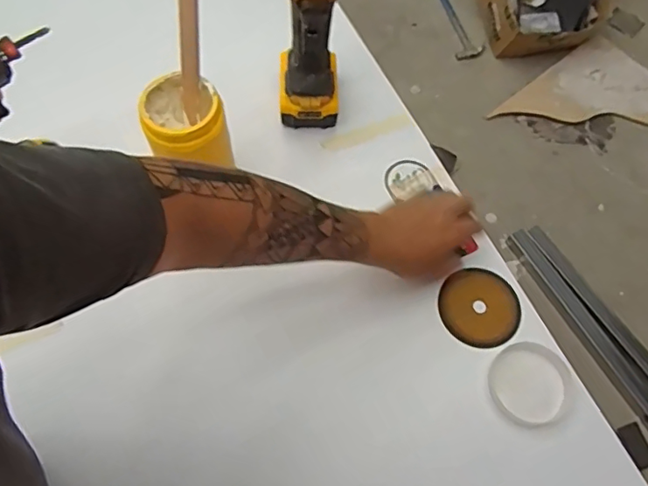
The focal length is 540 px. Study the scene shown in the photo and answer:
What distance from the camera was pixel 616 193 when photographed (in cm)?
175.2

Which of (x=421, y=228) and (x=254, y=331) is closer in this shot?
(x=421, y=228)

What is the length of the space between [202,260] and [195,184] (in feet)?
0.23

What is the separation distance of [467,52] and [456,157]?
452 mm

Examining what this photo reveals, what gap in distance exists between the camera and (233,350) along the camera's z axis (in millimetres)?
641

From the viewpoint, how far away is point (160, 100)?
612 mm

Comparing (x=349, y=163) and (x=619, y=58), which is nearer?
(x=349, y=163)

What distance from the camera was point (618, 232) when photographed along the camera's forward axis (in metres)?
1.69

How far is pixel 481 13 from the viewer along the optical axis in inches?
81.44

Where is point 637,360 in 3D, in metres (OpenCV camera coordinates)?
(0.904, 0.340, 1.564)

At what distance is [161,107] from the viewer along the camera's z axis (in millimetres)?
615

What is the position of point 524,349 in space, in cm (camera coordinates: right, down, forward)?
(23.4, 12.4, 63.3)

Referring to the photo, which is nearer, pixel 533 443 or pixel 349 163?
pixel 533 443

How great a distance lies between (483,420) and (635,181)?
1.50 m

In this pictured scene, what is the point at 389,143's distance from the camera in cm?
77.5

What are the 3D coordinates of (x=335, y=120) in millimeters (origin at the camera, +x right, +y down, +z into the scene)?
(16, -172, 757)

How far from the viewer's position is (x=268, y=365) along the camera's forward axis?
25.12 inches

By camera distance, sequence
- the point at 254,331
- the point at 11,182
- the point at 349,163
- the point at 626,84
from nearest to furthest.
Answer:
the point at 11,182
the point at 254,331
the point at 349,163
the point at 626,84

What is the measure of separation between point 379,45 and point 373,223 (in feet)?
5.30

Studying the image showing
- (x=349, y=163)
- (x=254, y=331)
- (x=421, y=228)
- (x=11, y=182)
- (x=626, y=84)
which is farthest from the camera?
(x=626, y=84)

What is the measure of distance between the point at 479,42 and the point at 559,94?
0.35 m

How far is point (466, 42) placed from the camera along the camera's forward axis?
6.586 feet

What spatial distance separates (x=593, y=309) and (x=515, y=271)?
0.26 m
